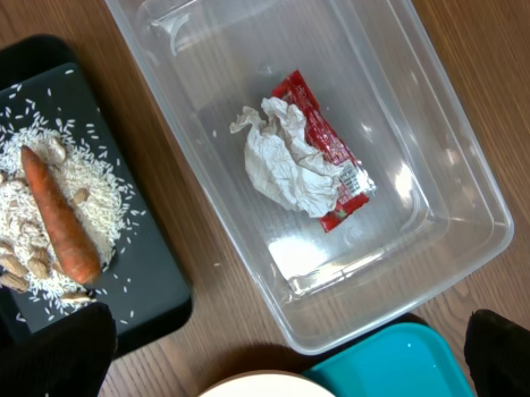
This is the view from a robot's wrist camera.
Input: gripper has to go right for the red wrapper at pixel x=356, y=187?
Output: yes
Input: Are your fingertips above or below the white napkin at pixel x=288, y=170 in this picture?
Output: below
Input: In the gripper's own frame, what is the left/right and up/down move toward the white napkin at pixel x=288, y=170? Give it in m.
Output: left 0.002 meters and down 0.041 meters
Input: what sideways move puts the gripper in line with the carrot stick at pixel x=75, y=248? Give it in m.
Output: left 0.186 meters
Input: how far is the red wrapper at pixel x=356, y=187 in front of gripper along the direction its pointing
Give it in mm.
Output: around 204 millimeters
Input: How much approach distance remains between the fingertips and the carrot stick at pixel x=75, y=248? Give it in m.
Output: around 0.190 meters
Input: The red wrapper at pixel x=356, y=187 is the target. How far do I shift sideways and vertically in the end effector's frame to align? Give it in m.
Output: right 0.053 meters and down 0.056 meters
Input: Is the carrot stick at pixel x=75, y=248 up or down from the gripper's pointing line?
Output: down
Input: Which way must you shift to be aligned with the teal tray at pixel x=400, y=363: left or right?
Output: right
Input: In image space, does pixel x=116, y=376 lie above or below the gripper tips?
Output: below
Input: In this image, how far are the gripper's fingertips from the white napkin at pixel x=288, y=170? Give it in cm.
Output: around 20.6 centimeters
